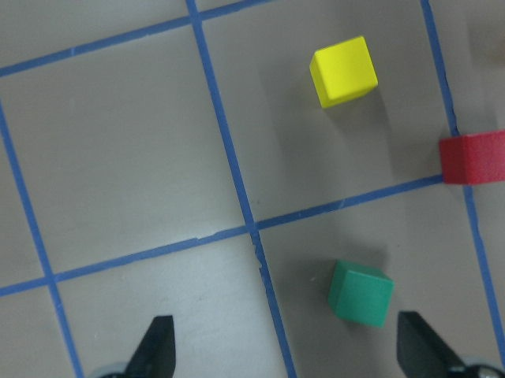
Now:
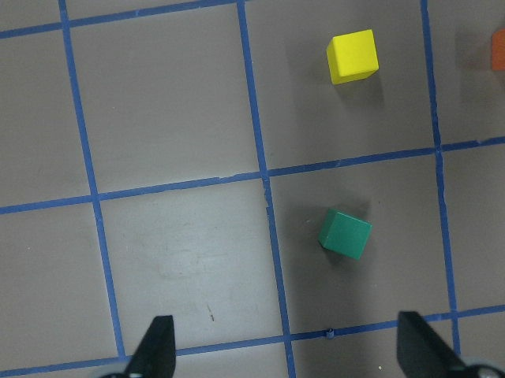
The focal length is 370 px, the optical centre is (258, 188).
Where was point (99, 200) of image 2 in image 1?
[55, 282]
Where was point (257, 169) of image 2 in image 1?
[242, 223]
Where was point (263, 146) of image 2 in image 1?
[246, 193]
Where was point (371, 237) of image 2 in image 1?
[394, 289]
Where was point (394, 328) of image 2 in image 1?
out of view
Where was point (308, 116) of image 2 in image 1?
[297, 151]
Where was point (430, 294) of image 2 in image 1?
[476, 351]
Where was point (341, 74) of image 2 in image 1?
[331, 95]
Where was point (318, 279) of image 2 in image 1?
[334, 348]
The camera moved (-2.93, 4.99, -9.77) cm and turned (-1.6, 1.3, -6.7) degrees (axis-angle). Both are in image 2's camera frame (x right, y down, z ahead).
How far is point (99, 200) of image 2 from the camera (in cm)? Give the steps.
Match in image 1: (55, 282)
Lens distortion: small
Corrected for the turn = (55, 282) rotated by (1.6, -1.3, 6.7) degrees = (36, 247)
Shift in x = 36 - 99 = -63 px
Pixels from centre = 36 - 258 = -222 px
Depth = (focal length * move right - pixels from centre * move ahead) / shift = (370 * (-2.93) - (-222) * (-9.77)) / (-63) = (-1084.1 - 2168.94) / (-63) = -3253.04 / (-63) = 51.6 cm
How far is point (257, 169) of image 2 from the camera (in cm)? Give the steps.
Match in image 1: (242, 223)
Lens distortion: small
Corrected for the turn = (242, 223) rotated by (1.6, -1.3, 6.7) degrees = (230, 210)
Shift in y = 210 - 169 = 41 px
Pixels from centre = 210 - 188 = 22 px
Depth = (focal length * move down - pixels from centre * move ahead) / shift = (370 * 4.99 - 22 * (-9.77)) / 41 = (1846.3 - (-214.94)) / 41 = 2061.24 / 41 = 50.3 cm
